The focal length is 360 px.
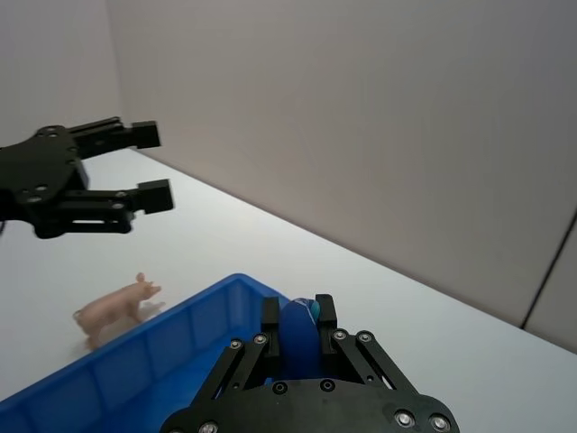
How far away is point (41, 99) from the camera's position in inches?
30.94

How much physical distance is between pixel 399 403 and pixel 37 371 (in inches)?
15.46

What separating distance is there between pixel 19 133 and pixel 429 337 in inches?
35.62

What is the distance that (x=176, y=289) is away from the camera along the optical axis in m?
0.473

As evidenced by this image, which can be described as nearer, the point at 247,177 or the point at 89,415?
the point at 89,415

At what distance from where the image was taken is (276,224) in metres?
0.636

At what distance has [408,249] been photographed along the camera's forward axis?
1.674ft

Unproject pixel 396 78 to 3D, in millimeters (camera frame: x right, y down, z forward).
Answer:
(137, -172, 440)

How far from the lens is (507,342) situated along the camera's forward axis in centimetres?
41.4

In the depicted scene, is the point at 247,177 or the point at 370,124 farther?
the point at 247,177

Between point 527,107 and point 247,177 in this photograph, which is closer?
point 527,107

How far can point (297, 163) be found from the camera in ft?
1.966

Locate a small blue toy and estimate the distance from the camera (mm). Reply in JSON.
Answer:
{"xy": [297, 338], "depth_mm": 149}

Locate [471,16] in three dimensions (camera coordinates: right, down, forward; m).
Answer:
(0.192, -0.207, 0.363)

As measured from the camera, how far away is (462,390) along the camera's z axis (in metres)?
0.355

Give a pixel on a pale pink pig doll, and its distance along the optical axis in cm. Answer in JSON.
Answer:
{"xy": [116, 308], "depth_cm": 38.0}

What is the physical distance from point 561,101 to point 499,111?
52 millimetres

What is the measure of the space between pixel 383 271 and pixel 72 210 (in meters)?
0.431

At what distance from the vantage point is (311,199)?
60.4cm
